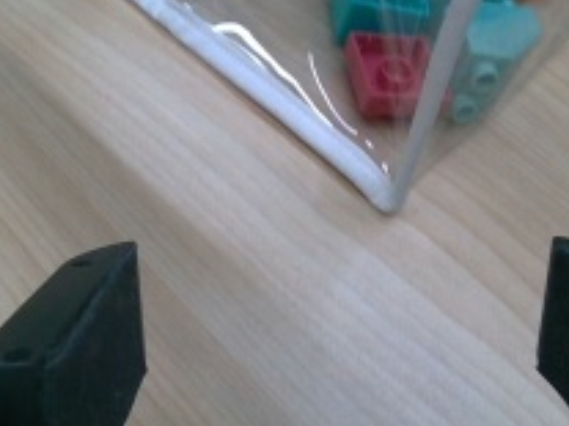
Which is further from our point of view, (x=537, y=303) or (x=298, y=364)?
(x=537, y=303)

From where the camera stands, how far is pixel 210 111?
0.673ft

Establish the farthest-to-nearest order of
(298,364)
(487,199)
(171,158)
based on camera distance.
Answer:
(487,199), (171,158), (298,364)

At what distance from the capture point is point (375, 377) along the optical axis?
0.171m

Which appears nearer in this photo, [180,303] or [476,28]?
[180,303]

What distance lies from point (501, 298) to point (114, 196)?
0.127 m

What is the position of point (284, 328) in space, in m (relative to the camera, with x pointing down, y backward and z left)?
(0.033, -0.172, 0.000)

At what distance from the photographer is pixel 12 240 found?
0.551ft

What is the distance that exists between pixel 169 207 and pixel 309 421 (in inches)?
2.97

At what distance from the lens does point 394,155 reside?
21.0cm

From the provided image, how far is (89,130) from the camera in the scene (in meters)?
0.191

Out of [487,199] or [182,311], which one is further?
[487,199]

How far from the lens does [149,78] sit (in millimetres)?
207

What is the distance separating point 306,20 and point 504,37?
0.075 meters

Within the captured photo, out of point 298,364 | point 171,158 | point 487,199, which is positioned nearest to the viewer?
point 298,364

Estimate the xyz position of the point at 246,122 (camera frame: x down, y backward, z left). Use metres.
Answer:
(-0.031, -0.206, 0.013)

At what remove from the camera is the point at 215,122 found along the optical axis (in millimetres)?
203

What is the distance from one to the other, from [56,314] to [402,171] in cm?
13.2

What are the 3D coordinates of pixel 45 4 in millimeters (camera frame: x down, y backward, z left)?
(-73, -213, 84)

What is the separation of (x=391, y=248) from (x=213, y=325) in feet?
0.209

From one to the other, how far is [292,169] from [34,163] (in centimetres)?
8.0

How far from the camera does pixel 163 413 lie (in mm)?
154

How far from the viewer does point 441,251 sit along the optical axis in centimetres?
19.7
